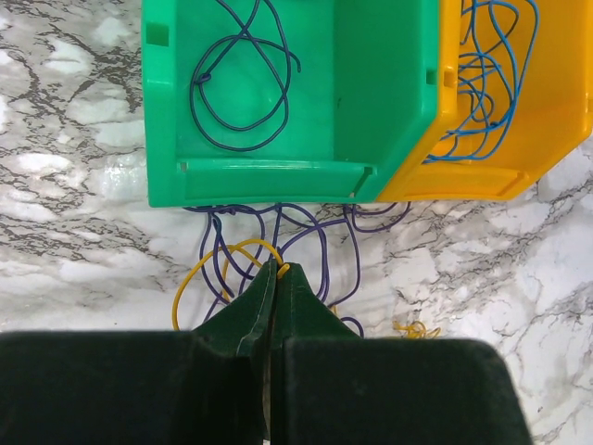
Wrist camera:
**Along the viewing direction, how far away is the point at column 497, row 209?**
About 29.5 centimeters.

**which of the point at column 423, row 202 and the point at column 265, row 49 does the camera see from farther away**
The point at column 423, row 202.

**I'd like the distance from the camera to the point at column 19, row 142.**
About 16.5 centimeters.

**Depth comparison between the point at column 375, row 133 and the point at column 480, row 22: which is farther?**
The point at column 480, row 22.

**Determine the distance from the point at column 423, row 202 to the point at column 375, row 133.**
About 9.8 centimeters.

**Checking: how far is the point at column 171, row 204 from my camera right now?**
About 16.3 centimeters.

